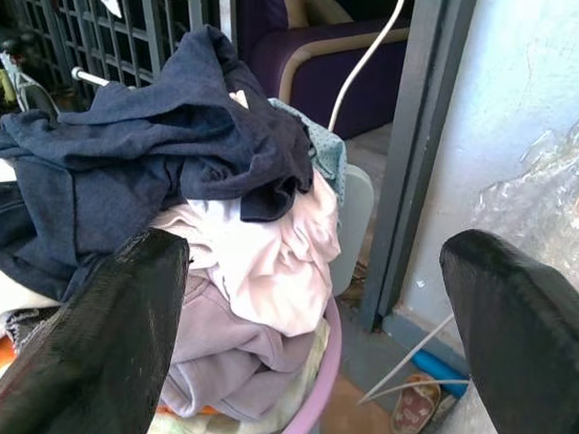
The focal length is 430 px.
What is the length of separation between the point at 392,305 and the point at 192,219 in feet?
2.895

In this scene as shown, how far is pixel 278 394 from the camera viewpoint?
288 millimetres

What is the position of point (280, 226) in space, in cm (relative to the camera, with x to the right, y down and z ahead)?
(-0.7, 0.6, 28.7)

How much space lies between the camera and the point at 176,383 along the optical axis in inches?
10.07

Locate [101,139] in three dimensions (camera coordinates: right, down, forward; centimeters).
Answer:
(-12.2, -5.0, 27.4)

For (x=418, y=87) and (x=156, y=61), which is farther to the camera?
(x=156, y=61)

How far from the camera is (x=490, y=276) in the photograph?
83 millimetres

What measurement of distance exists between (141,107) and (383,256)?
79.6 cm

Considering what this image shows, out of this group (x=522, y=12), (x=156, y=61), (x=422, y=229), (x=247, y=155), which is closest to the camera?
(x=247, y=155)

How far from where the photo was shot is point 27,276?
0.809 ft

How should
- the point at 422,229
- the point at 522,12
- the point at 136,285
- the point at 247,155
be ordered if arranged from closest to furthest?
the point at 136,285 < the point at 247,155 < the point at 522,12 < the point at 422,229

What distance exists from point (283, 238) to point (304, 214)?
2.4cm

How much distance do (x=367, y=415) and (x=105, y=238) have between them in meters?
0.879

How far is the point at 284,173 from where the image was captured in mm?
267

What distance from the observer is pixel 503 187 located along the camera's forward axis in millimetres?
253

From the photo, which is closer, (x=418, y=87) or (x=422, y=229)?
(x=418, y=87)

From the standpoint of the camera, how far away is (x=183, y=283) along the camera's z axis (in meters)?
0.104

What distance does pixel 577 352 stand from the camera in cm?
6.1

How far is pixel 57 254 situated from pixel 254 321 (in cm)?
12.7

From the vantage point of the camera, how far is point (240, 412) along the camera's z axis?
0.891 feet

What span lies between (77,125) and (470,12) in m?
0.653

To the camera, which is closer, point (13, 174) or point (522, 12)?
point (13, 174)

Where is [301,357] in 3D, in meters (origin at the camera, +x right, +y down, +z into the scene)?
(0.008, 0.099, 0.299)
